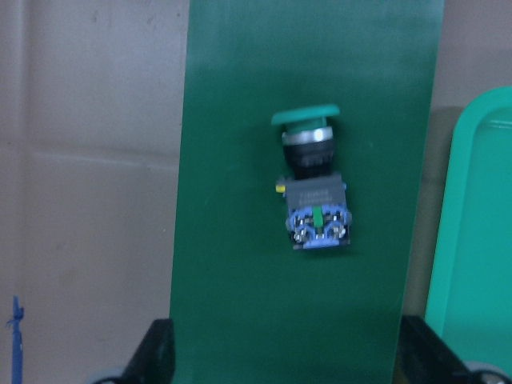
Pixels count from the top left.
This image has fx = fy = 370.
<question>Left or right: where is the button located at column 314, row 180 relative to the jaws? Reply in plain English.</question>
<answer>Right, judging by the image.</answer>
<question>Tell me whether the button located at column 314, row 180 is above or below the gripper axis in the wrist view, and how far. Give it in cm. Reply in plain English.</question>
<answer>Just 6.0 cm up.</answer>
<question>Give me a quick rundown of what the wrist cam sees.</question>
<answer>A push-button switch with a green cap and a blue terminal end is lying on a dark green strip over a greyish surface. Part of a bright green tray shows on the right, and a thin blue item is at the lower left. Dark gripper fingertips poke in at the bottom edge.</answer>
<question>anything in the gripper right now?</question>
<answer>No, nothing held</answer>
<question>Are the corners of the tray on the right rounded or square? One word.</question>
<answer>Rounded</answer>
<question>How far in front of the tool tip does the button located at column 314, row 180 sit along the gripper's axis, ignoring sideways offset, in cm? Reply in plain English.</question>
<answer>Approx. 6.3 cm.</answer>
